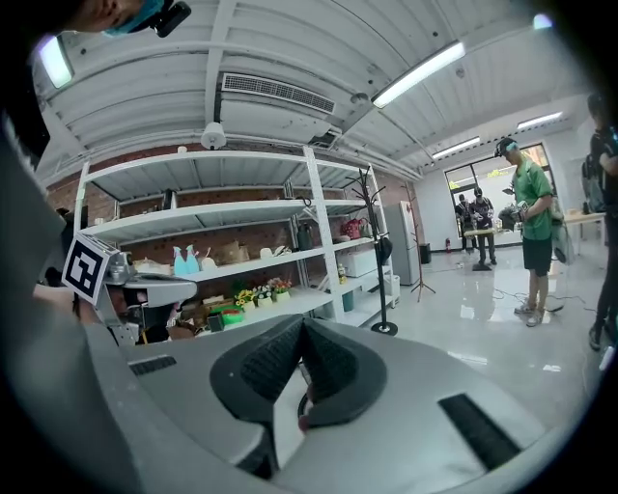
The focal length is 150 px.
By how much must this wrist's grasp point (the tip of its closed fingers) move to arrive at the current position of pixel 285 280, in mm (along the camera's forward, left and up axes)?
(1628, 251, -363)

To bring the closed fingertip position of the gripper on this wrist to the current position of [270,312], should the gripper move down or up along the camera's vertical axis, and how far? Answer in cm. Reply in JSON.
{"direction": "down", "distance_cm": 47.2}

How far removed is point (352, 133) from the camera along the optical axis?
2166 millimetres

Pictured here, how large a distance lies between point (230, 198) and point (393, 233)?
8.492 feet

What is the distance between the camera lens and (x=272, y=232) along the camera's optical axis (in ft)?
5.56

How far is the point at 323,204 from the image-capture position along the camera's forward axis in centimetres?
126.7

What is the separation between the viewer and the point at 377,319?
5.252ft

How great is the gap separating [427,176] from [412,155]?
1.28 m

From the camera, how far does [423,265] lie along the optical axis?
3.07m

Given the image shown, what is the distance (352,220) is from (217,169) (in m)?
1.56

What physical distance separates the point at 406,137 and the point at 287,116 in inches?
102.23

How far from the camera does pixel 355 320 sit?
141.4 centimetres

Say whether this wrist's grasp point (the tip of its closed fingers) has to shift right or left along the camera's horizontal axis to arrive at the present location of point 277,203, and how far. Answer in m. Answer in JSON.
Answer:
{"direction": "left", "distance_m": 0.208}

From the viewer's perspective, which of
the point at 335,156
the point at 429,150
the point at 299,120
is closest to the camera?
the point at 299,120

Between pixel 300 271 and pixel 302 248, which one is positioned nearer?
pixel 302 248

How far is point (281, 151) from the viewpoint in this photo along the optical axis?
1.82m

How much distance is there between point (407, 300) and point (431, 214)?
3.58 m

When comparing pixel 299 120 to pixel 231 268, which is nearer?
pixel 231 268

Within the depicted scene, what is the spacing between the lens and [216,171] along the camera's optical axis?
1085mm

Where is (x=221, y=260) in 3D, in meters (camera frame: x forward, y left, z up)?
(1.398, 0.887, -0.146)

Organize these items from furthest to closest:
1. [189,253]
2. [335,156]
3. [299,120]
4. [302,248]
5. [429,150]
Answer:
[429,150] → [335,156] → [299,120] → [302,248] → [189,253]

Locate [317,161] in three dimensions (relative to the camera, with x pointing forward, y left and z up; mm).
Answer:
(1283, -102, 811)

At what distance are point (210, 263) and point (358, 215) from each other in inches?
89.72

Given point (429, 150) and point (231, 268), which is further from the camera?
point (429, 150)

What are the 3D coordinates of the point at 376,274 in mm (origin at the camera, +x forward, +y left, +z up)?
(1564, -797, -327)

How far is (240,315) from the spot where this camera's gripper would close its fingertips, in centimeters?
108.7

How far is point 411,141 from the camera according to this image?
2.38 metres
